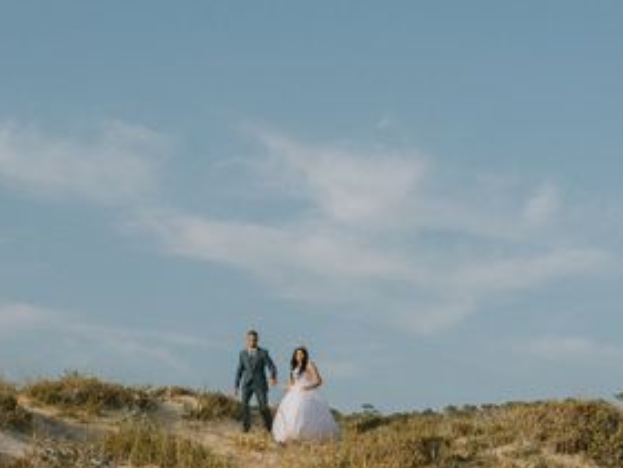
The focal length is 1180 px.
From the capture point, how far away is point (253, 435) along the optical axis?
69.7 ft

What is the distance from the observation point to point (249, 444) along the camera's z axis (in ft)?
66.3

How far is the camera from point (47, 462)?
13875mm

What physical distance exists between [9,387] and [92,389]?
4.96 feet

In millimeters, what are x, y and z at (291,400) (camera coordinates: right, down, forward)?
(-338, 2883, 20377)

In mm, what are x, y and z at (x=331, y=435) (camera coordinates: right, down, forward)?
(350, 3488, 20290)

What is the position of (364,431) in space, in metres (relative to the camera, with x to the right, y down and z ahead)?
(1.03, 3.81, 22.62)

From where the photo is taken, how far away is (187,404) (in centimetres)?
2326

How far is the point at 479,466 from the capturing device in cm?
1768

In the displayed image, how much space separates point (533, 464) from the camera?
17.1 meters

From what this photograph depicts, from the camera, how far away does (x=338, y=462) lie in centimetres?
1672

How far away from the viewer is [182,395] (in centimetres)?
2407

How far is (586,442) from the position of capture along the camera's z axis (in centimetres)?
1812

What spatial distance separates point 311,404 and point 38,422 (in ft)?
14.9

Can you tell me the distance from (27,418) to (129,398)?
3.44 metres
